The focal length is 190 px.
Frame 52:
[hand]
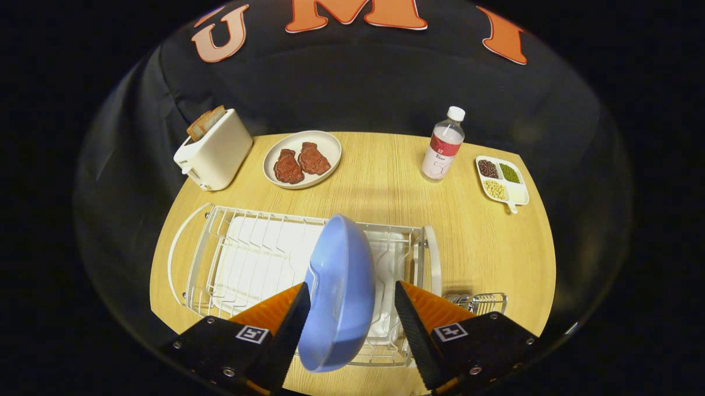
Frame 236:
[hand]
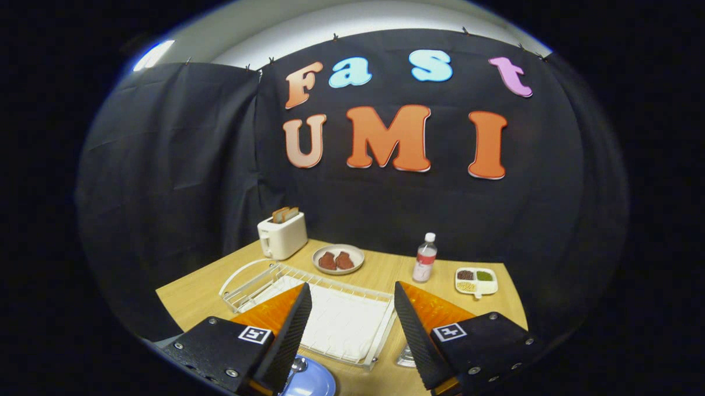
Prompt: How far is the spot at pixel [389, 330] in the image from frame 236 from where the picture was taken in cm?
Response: The distance between the camera and the spot at pixel [389, 330] in the image from frame 236 comes out to 32 cm.

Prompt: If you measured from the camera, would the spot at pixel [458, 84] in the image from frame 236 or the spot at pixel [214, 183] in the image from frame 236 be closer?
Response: Of the spot at pixel [458, 84] in the image from frame 236 and the spot at pixel [214, 183] in the image from frame 236, the one in front from the camera's view is the spot at pixel [458, 84] in the image from frame 236.

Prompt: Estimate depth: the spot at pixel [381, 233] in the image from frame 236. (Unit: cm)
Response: The camera sees the spot at pixel [381, 233] in the image from frame 236 at a depth of 78 cm.

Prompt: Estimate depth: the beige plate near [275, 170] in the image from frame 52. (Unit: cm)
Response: From the lens, the beige plate near [275, 170] in the image from frame 52 is about 41 cm away.

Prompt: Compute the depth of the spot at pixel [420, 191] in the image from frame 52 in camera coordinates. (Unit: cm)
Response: The camera is separated from the spot at pixel [420, 191] in the image from frame 52 by 37 cm.

